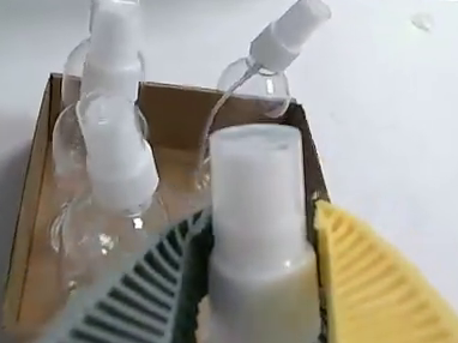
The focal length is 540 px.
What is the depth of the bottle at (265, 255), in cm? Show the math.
Real size: about 2.1 cm
Endpoints: (211, 254), (314, 257)
Size in pixels = sqrt((314 - 211)^2 + (257 - 254)^2) = 103 px
Depth = focal length * real size / size in pixels = 540 * 2.1 / 103 = 11.0 cm
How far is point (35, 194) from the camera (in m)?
0.284
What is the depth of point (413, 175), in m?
0.418
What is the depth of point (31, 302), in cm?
26.3
